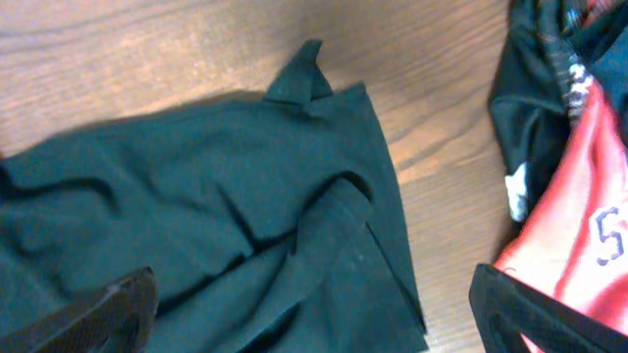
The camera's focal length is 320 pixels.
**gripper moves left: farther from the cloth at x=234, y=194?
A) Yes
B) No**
B

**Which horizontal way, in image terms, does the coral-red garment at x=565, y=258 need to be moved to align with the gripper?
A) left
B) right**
A

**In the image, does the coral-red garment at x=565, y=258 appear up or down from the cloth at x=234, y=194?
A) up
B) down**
B

